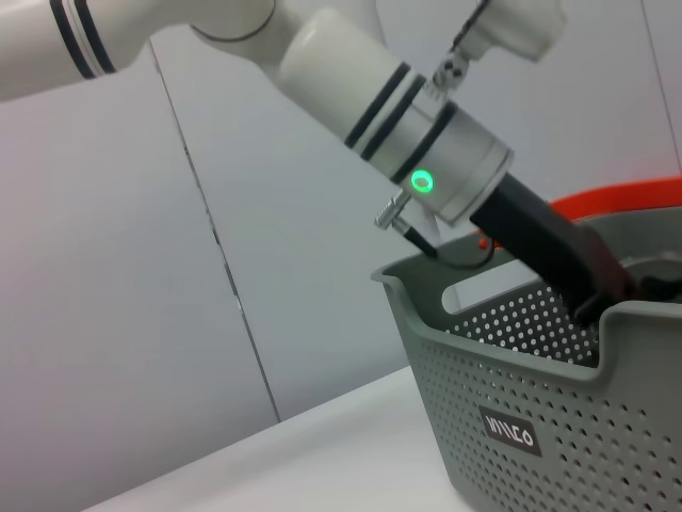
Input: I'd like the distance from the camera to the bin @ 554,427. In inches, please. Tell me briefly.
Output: It's roughly 13.8 in from the lens.
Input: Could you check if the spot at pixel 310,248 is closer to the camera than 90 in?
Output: Yes
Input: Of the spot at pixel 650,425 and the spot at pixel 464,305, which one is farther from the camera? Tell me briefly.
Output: The more distant is the spot at pixel 464,305.
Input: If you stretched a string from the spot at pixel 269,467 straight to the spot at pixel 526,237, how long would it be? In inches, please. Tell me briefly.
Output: 17.0 in or so.
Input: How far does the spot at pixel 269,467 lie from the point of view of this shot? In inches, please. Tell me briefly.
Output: 28.2 in, roughly.
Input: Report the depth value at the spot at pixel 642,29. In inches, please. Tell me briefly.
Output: 21.3 in, roughly.
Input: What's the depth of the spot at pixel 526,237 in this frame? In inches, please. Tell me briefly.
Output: 16.7 in or so.
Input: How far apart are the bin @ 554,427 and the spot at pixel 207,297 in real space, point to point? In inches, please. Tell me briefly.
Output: ~24.0 in
